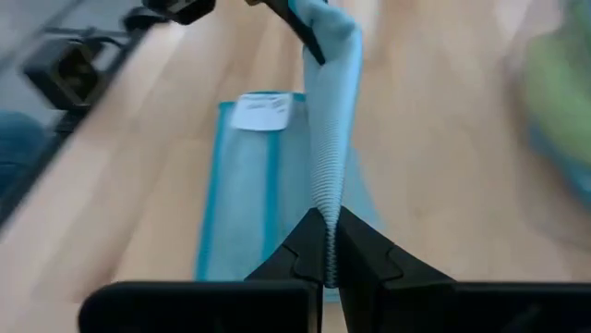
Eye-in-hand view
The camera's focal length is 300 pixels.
width across the white tag (millimetres) ... 51
lens-to-white tag distance (millimetres) ... 269
